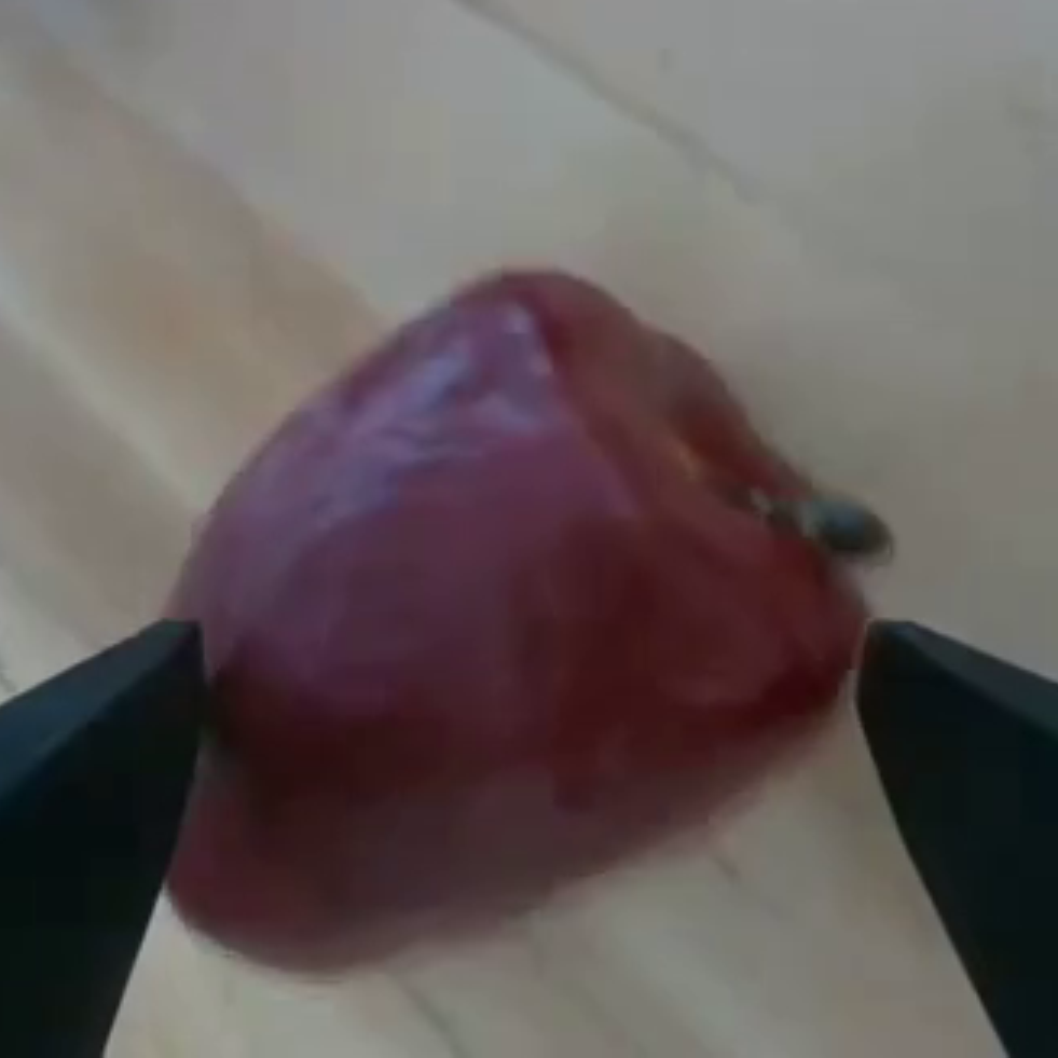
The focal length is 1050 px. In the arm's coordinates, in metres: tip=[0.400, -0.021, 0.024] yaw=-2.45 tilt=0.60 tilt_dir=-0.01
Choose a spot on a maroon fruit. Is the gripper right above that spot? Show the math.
Maroon fruit: at (516, 606)
Spot straight below the gripper: (553, 669)
Gap right in the image: about 0.001 m
Gap up in the image: about 0.008 m
Image right, in the arm's axes = (cos(yaw), sin(yaw)) = (cos(-2.45), sin(-2.45)) = (-0.770, -0.638)
Image up, in the arm's axes = (-sin(yaw), cos(yaw)) = (0.638, -0.770)
Move = gap right * image right + gap up * image up = 0.001 * (-0.770, -0.638) + 0.008 * (0.638, -0.770) = (0.004, -0.007) m
Target = tip + move = (0.400, -0.021) + (0.004, -0.007) = (0.404, -0.028) m
Length of the move = sqrt(0.004^2 + (-0.007)^2) = 0.008 m
Lined up (within 0.02 m)? 0.008 < 0.02, so yes
